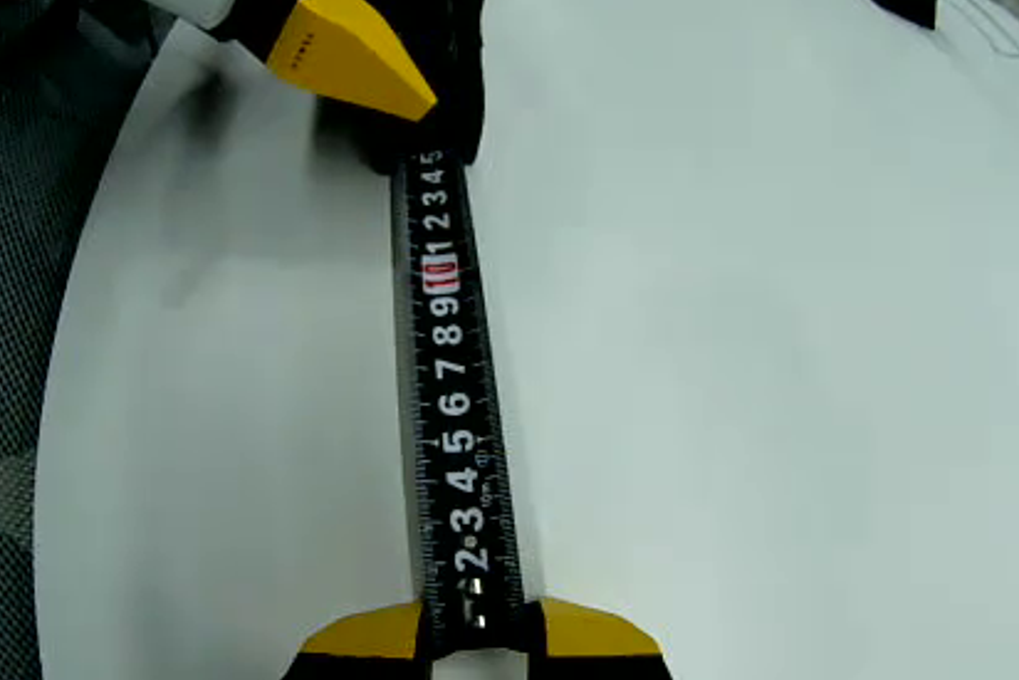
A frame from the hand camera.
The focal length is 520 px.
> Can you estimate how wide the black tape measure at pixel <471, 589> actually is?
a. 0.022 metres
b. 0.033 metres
a. 0.022 metres
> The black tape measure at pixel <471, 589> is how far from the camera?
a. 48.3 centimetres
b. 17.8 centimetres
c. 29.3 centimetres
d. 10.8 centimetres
d. 10.8 centimetres
